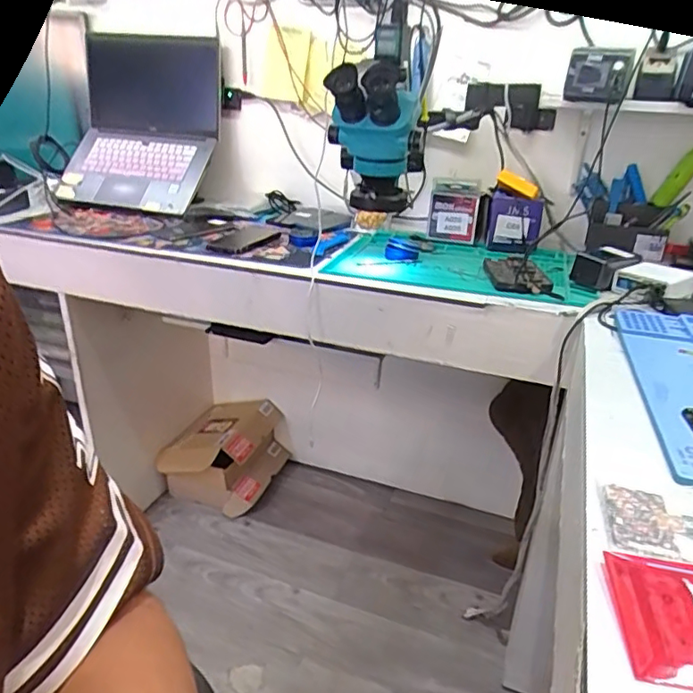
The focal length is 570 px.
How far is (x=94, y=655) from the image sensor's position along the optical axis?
284 mm

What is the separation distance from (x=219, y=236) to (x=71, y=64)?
1.735ft

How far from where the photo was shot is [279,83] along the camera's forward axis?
43.77 inches

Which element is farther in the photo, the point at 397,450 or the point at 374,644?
the point at 397,450

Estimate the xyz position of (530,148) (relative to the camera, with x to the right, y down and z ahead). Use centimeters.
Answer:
(32.5, -34.8, 100.2)

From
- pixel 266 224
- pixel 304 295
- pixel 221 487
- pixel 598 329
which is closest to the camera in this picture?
pixel 598 329

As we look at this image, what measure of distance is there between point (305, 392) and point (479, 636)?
2.282 ft

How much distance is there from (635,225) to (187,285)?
852 mm

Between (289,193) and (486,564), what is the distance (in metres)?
1.015

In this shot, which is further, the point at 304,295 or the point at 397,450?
the point at 397,450

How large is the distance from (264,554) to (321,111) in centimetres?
103.1

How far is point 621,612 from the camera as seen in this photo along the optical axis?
0.336m

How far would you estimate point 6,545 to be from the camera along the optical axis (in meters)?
0.218

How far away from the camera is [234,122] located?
121.1 centimetres

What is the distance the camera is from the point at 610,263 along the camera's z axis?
0.908 metres

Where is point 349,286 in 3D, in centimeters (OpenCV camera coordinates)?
(0.5, -9.6, 90.5)

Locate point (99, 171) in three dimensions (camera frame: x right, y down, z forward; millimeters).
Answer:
(-532, -376, 1226)

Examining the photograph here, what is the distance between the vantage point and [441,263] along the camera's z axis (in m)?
0.999

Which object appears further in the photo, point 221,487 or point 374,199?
point 221,487

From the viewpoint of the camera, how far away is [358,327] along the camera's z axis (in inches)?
36.17

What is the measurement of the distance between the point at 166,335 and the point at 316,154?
0.762 meters

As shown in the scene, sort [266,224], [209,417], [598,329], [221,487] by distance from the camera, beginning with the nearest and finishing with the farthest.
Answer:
[598,329] < [266,224] < [221,487] < [209,417]

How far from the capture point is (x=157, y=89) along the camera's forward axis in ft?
3.957
